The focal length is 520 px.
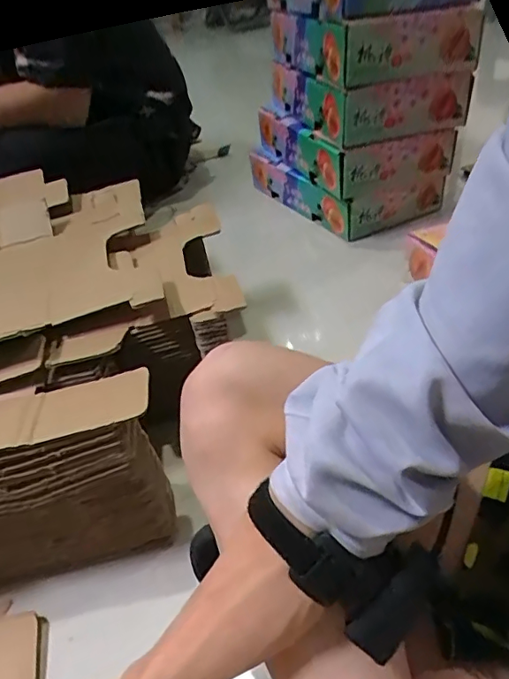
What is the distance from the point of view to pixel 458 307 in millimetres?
242

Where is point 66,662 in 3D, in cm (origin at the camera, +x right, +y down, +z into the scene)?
(-16.8, 28.9, 46.7)

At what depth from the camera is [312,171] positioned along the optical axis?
1102 millimetres

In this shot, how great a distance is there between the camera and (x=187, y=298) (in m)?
0.603

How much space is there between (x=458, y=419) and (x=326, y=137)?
2.833 ft

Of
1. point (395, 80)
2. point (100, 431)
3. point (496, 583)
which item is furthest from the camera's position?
point (395, 80)

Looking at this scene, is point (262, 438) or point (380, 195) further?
point (380, 195)

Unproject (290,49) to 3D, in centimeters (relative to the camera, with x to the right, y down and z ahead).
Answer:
(7.5, -60.4, 109.0)

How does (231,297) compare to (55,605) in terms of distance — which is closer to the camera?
(55,605)

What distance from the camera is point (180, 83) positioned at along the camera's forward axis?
1.543 metres

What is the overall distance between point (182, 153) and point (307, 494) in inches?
58.70

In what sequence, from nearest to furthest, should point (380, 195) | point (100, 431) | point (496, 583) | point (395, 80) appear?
1. point (496, 583)
2. point (100, 431)
3. point (395, 80)
4. point (380, 195)

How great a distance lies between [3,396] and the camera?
497 millimetres

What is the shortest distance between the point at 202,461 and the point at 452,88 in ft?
2.762

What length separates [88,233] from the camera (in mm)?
829

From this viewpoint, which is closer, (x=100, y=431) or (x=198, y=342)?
(x=100, y=431)

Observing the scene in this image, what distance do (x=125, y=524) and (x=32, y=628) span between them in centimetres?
11.9

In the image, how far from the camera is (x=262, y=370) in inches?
15.37

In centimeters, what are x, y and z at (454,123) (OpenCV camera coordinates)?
(37.4, -40.4, 97.5)

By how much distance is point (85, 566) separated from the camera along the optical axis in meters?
0.526

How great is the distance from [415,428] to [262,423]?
15.0 centimetres

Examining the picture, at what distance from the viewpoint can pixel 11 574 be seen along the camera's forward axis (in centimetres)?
50.7

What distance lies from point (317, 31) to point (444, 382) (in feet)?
2.990
